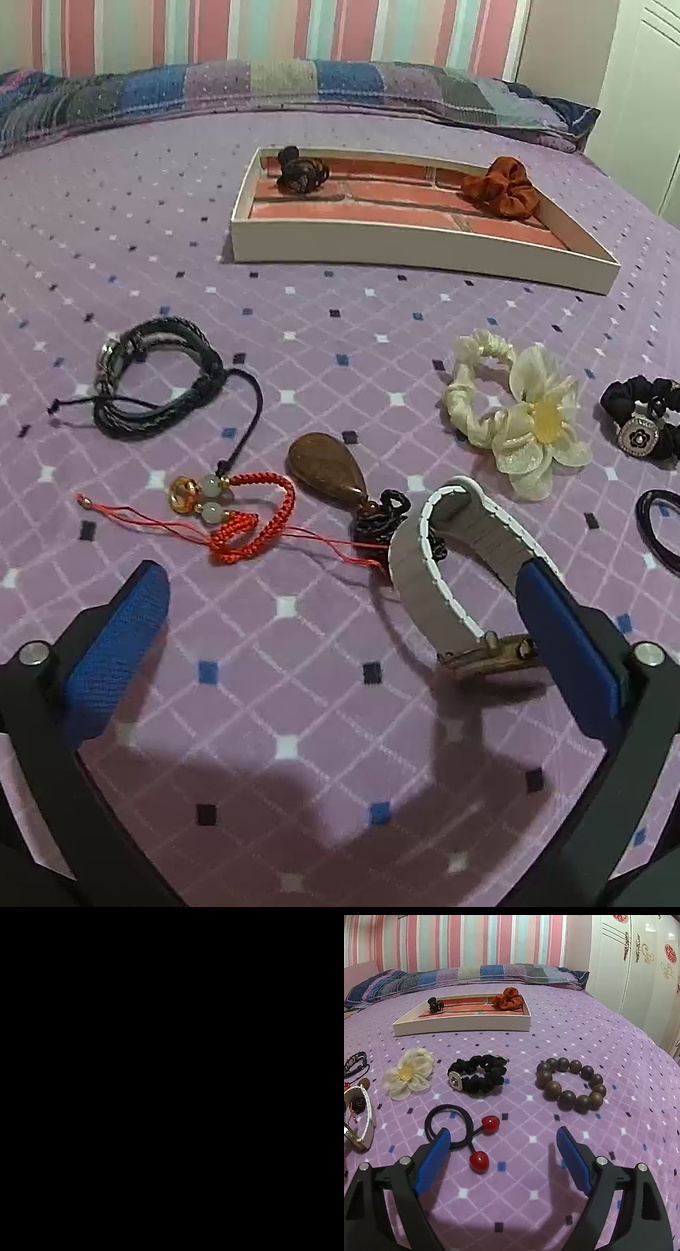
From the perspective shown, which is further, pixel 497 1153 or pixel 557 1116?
pixel 557 1116

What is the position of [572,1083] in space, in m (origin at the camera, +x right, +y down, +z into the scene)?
(0.080, 0.000, 0.200)

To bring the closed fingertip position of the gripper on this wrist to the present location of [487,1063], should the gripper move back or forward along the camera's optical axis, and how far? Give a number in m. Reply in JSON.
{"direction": "forward", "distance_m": 0.058}

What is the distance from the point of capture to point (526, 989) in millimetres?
768

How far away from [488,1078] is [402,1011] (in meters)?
0.576

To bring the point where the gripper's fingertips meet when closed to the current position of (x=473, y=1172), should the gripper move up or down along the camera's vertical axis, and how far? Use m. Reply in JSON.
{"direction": "down", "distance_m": 0.032}

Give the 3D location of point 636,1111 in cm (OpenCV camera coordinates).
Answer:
(16.7, 3.7, 16.3)

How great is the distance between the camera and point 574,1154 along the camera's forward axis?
0.081 metres

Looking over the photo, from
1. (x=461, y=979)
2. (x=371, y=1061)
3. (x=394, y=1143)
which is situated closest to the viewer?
(x=394, y=1143)

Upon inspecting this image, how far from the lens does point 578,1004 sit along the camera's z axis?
1.922ft

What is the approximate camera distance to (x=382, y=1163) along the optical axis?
0.096 metres

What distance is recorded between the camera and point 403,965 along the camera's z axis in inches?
45.28

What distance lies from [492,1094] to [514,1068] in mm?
60

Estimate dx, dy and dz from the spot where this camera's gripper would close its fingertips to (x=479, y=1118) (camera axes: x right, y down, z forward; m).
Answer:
(-0.024, -0.004, 0.020)

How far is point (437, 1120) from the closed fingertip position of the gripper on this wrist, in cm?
6.8

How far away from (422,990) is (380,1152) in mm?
1197

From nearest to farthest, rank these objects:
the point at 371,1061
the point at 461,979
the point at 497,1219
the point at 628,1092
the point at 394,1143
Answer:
the point at 497,1219
the point at 394,1143
the point at 628,1092
the point at 371,1061
the point at 461,979

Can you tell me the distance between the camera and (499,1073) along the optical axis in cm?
16.3

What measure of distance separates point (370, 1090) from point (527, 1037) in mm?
295

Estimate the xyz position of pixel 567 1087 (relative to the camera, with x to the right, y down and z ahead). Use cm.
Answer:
(7.0, 0.5, 19.2)

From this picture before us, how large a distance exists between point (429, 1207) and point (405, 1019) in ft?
1.440

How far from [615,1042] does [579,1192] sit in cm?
35.9

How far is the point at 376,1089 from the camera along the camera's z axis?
0.168 metres

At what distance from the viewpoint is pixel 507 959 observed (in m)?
1.298

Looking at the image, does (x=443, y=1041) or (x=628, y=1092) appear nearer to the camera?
(x=628, y=1092)

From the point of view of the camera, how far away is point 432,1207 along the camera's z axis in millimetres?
78

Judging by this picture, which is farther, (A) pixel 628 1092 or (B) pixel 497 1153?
(A) pixel 628 1092
